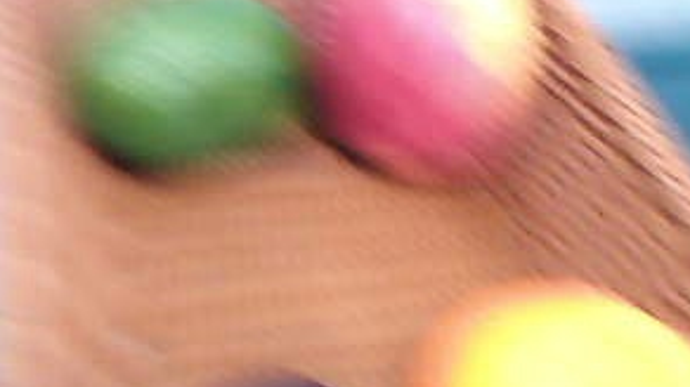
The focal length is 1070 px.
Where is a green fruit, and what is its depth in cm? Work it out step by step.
Pixel: (183, 67)
Endpoints: (71, 100), (296, 44)
Size in the image = sqrt((296 - 71)**2 + (100 - 44)**2) = 232 px
True size ~ 7.3 cm
Depth = focal length * true size / size in the image = 1070 * 7.3 / 232 = 33.7 cm
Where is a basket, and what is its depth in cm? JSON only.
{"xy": [135, 296], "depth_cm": 32.0}
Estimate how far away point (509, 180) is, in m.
0.375
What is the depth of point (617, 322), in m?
0.257
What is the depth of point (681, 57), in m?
0.467
